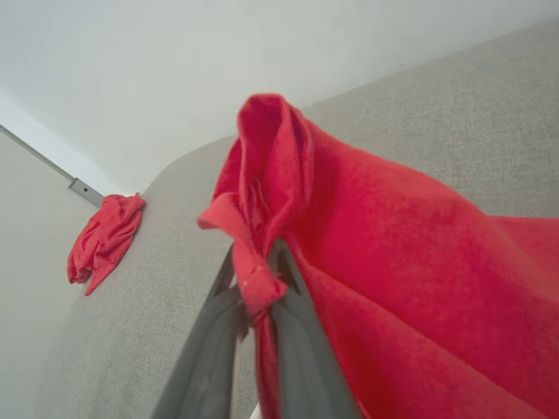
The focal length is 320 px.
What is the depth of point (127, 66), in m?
0.666
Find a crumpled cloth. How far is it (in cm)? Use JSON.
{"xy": [109, 235], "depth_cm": 47.4}
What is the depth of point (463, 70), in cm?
27.3
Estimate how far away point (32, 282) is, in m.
0.939
